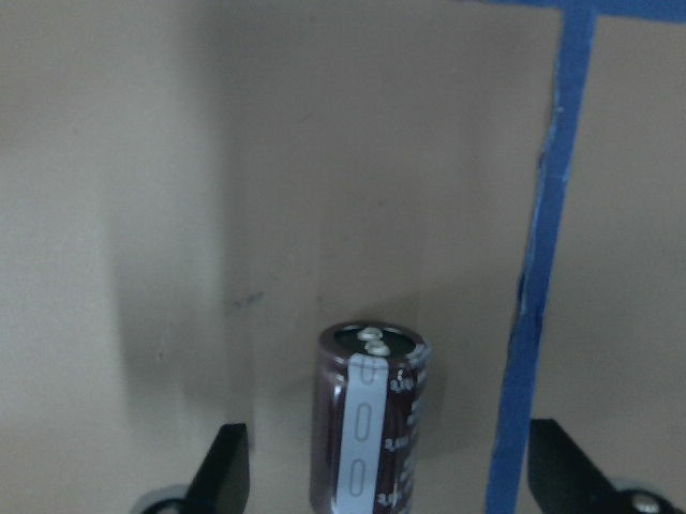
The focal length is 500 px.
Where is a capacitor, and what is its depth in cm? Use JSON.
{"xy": [370, 380], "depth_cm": 12.1}
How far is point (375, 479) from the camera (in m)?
0.127
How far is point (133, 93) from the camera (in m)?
0.130
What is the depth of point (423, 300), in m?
0.149
